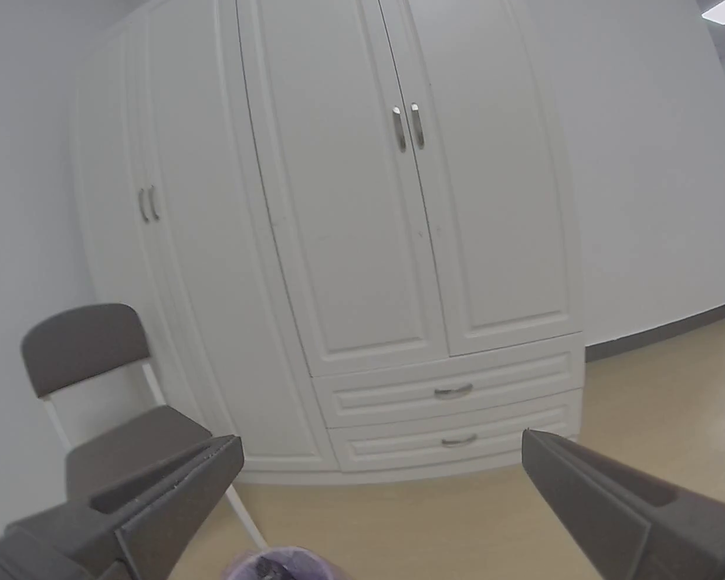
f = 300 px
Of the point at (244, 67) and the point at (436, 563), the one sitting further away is the point at (244, 67).
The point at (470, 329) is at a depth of 77.4 centimeters.
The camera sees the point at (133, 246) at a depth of 86.0 centimeters.
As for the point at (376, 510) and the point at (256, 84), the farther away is the point at (376, 510).
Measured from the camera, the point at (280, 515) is 86.1 centimeters away.
